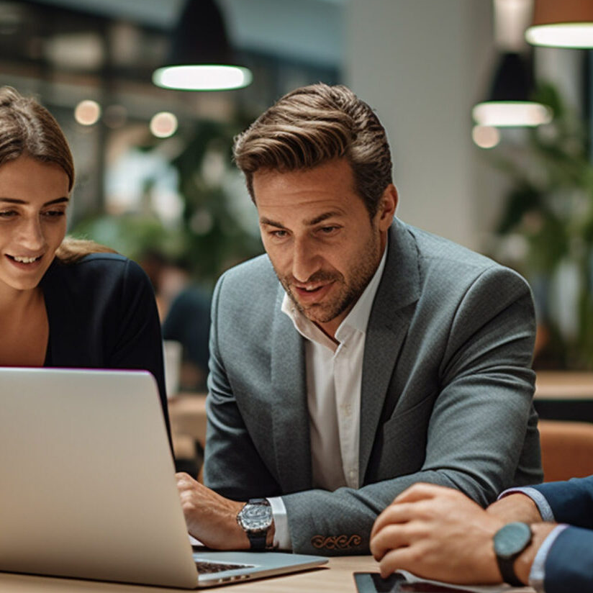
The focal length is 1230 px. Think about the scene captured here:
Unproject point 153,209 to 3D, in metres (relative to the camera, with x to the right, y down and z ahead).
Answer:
(-1.11, -0.67, 9.55)

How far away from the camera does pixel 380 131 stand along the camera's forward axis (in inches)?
84.6

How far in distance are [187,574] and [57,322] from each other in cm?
89

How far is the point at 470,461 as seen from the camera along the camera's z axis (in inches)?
73.3

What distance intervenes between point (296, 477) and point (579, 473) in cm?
85

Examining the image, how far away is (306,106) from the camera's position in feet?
6.91

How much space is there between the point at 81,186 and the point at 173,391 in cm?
189

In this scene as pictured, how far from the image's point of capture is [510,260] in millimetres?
8610

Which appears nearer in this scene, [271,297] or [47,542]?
[47,542]

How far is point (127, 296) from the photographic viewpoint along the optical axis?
2358 millimetres

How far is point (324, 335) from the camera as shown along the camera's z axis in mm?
2167

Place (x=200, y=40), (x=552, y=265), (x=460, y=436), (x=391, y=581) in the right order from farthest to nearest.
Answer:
(x=552, y=265) > (x=200, y=40) > (x=460, y=436) > (x=391, y=581)

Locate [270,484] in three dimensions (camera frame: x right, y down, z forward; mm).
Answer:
(-46, 339, 2205)

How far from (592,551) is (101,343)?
1170mm

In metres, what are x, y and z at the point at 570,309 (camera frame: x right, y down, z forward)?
(2.27, 0.11, 10.10)

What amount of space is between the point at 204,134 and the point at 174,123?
1.49 metres

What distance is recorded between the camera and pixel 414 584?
1503mm

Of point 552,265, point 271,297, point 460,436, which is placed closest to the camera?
point 460,436

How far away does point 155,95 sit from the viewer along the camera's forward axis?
32.5 ft

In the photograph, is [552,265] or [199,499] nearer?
[199,499]

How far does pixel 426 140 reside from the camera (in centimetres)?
671

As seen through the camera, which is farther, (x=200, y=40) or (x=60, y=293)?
(x=200, y=40)

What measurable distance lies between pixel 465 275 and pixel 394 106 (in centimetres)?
477
